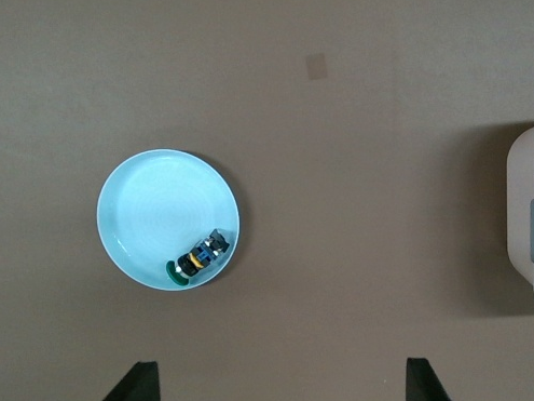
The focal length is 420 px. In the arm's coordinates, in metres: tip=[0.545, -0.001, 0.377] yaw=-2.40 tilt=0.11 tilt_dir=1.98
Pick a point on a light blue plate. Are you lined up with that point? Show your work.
Light blue plate: pixel (163, 199)
Going straight down, the gripper lands at: (314, 201)
Gap right in the image ≈ -0.197 m
Gap up in the image ≈ 0.006 m
Image right, in the arm's axes = (cos(yaw), sin(yaw)) = (cos(-2.40), sin(-2.40)) = (-0.737, -0.675)
Image up, in the arm's axes = (-sin(yaw), cos(yaw)) = (0.675, -0.737)
Move = gap right × image right + gap up × image up = -0.197 × (-0.737, -0.675) + 0.006 × (0.675, -0.737) = (0.149, 0.129) m
Target = tip + move = (0.545, -0.001) + (0.149, 0.129) = (0.694, 0.128) m
Length of the move = √(0.149² + 0.129²) = 0.197 m
Lined up (within 0.02 m)? 0.197 ≥ 0.02, so no
